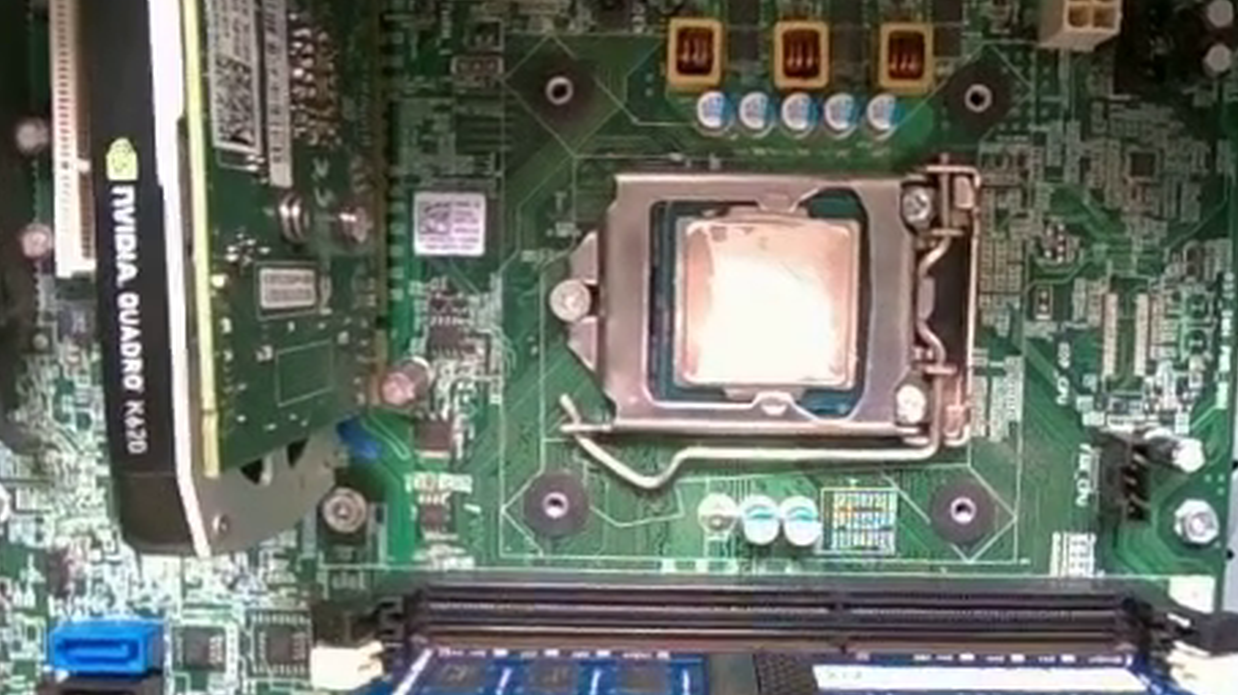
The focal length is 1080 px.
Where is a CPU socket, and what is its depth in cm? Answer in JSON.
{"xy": [734, 306], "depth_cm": 19.3}
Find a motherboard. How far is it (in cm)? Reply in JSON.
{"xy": [614, 137], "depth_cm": 19.5}
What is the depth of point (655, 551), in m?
0.201
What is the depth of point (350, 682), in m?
0.185
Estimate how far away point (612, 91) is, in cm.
19.4
